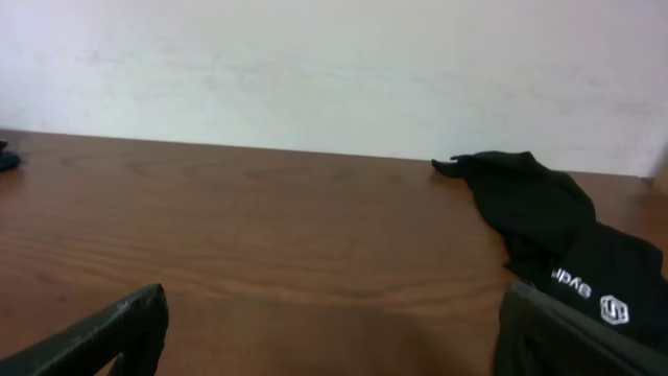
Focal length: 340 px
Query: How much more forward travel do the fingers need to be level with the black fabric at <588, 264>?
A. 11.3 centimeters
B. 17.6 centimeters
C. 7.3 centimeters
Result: B
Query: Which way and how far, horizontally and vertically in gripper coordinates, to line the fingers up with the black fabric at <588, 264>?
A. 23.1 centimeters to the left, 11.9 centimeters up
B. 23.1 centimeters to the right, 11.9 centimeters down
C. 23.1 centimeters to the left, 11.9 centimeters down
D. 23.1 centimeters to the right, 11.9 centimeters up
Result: B
